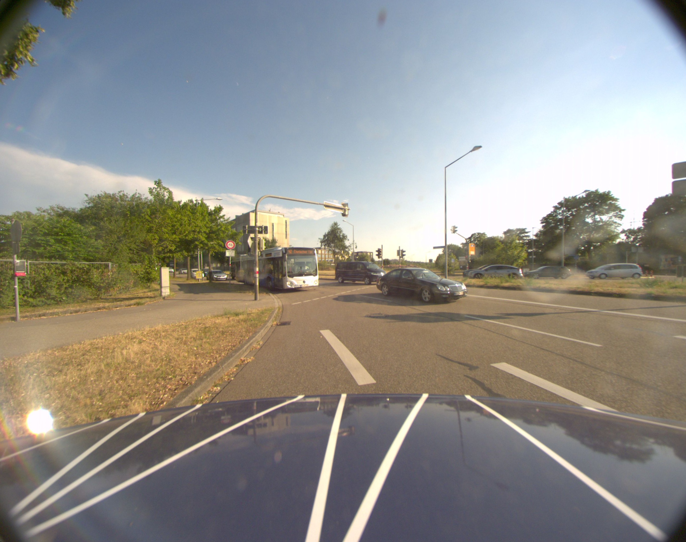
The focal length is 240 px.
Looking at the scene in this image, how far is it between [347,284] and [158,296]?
1347 cm

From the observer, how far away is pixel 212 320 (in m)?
7.55

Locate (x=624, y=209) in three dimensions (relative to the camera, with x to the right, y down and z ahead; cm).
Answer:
(6774, -1539, 5821)

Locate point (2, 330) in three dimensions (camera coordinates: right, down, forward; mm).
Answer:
(-8945, 1473, 6303)

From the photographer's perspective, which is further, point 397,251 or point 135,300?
point 397,251

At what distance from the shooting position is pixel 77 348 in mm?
5023

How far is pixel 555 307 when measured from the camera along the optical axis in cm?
912

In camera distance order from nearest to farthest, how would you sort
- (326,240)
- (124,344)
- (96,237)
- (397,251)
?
(124,344)
(96,237)
(397,251)
(326,240)

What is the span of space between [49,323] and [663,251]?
75.4m

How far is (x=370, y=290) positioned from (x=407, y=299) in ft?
15.1

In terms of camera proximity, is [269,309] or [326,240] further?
[326,240]

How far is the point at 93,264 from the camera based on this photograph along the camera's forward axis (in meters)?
13.9

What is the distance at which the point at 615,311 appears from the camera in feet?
26.1

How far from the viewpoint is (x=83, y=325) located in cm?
700

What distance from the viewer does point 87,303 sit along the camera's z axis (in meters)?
11.4

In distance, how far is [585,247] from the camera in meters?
61.0

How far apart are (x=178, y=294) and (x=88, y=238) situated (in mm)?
5366

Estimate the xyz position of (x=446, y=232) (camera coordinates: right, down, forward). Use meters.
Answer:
(8.44, -3.37, 19.83)

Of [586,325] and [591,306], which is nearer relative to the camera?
[586,325]

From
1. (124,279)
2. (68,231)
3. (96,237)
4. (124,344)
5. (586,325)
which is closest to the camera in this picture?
(124,344)

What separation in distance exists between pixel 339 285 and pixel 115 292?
14.7 meters

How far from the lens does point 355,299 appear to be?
504 inches

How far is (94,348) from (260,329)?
10.6ft
